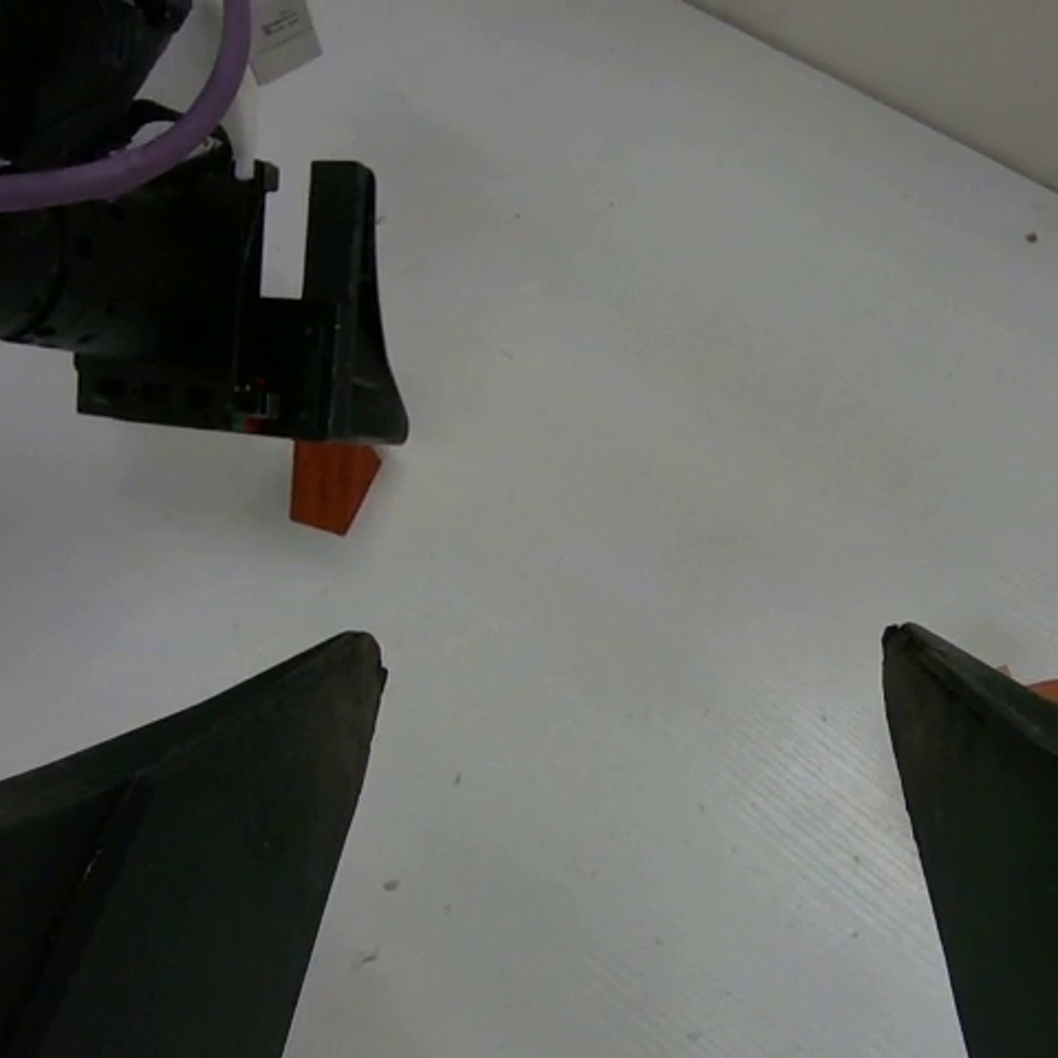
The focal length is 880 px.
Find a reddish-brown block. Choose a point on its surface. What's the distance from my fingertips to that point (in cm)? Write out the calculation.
Where the fingertips would meet: at (628, 648), depth ≈ 14.9 cm
Reddish-brown block: at (333, 474), depth ≈ 38.8 cm
Forward = object depth - fingertip depth = 38.8 - 14.9 = 23.9 cm
Right of the fingertips ≈ -14.0 cm
Down from the fingertips ≈ -4.6 cm
Straight-line distance = sqrt(forward^2 + right^2 + down^2) = sqrt(23.9^2 + (-14.0)^2 + (-4.6)^2) = 28.1 cm
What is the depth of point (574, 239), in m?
0.47
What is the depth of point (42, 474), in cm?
41.3
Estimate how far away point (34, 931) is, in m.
0.07
